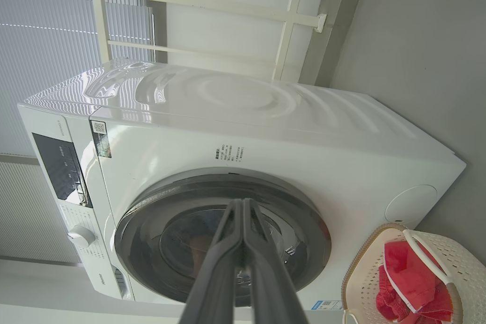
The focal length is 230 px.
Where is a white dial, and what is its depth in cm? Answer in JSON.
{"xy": [80, 235], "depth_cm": 51.9}
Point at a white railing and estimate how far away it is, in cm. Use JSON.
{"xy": [286, 15], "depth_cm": 104.1}
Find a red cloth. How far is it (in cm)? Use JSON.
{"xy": [393, 309], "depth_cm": 47.6}
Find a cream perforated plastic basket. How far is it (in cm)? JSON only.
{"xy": [478, 295], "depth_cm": 31.2}
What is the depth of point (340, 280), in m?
0.633
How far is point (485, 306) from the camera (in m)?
0.304
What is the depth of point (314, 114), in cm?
52.6
